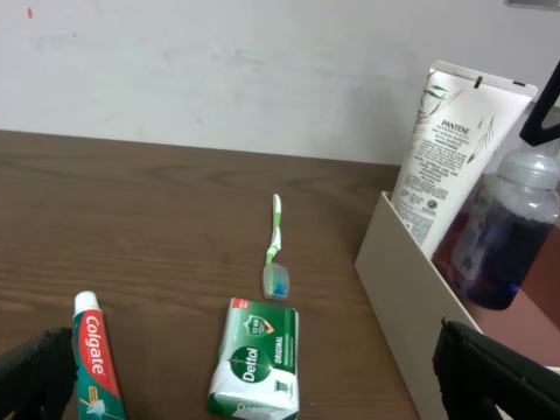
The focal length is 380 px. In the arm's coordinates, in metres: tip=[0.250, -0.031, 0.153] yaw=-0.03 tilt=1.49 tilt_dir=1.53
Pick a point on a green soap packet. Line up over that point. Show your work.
Green soap packet: at (253, 392)
Spot straight below the gripper: below the picture
Error right in the picture ~ 0.028 m
Error up in the picture ~ 0.080 m
Picture right, in the arm's axes = (cos(yaw), sin(yaw)) = (cos(-0.03), sin(-0.03)) = (1.000, -0.030)
Picture up, in the arm's axes = (-sin(yaw), cos(yaw)) = (0.030, 1.000)
Move = error right * picture right + error up * picture up = 0.028 * (1.000, -0.030) + 0.080 * (0.030, 1.000) = (0.030, 0.079) m
Goal = tip + move = (0.250, -0.031) + (0.030, 0.079) = (0.280, 0.048) m
Length of the move = sqrt(0.030**2 + 0.079**2) = 0.085 m
Lined up already (within 0.02 m)? 0.085 >= 0.02, so no
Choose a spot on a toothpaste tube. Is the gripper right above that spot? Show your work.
Toothpaste tube: at (98, 389)
Spot straight below the gripper: below the picture
Error right in the picture ~ -0.068 m
Error up in the picture ~ 0.079 m
Picture right, in the arm's axes = (cos(yaw), sin(yaw)) = (cos(-0.03), sin(-0.03)) = (1.000, -0.030)
Picture up, in the arm's axes = (-sin(yaw), cos(yaw)) = (0.030, 1.000)
Move = error right * picture right + error up * picture up = -0.068 * (1.000, -0.030) + 0.079 * (0.030, 1.000) = (-0.066, 0.081) m
Goal = tip + move = (0.250, -0.031) + (-0.066, 0.081) = (0.184, 0.050) m
Length of the move = sqrt((-0.066)**2 + 0.081**2) = 0.104 m
Lined up (within 0.02 m)? 0.104 >= 0.02, so no
